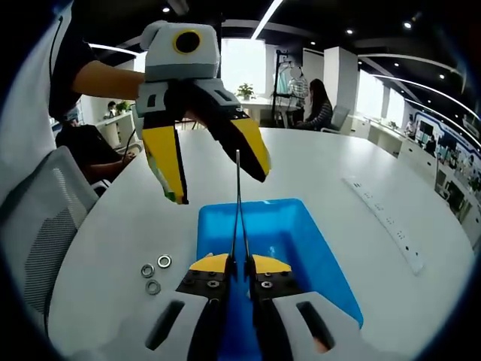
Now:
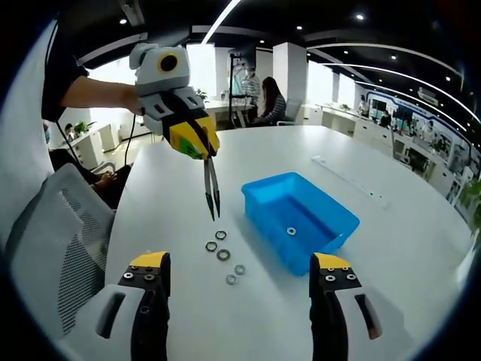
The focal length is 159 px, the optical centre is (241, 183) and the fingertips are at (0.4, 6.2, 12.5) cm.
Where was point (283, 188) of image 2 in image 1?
[278, 220]
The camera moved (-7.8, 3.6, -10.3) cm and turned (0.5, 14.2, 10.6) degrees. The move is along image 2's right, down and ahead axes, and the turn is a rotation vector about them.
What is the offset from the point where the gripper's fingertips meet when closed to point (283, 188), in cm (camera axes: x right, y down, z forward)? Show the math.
Match in image 1: (278, 220)
Lens distortion: small
Corrected for the turn = (278, 220) rotated by (-0.5, -14.2, -10.6) degrees = (244, 217)
Shift in x = 244 - 283 = -39 px
Pixels from centre = 244 - 241 = 3 px
Depth = (focal length * move right - pixels from centre * move ahead) / shift = (159 * (-7.8) - 3 * (-10.3)) / (-39) = (-1240.2 - (-30.9)) / (-39) = -1209.3 / (-39) = 31.0 cm
Right of the camera: about 8.4 cm
Down from the camera: about 0.9 cm
From the fingertips = (right, down, depth) - fingertips = (8.4, 0.9, 31.0) - (0.4, 6.2, 12.5) = (8.0, -5.3, 18.5) cm
Between the fingers? no
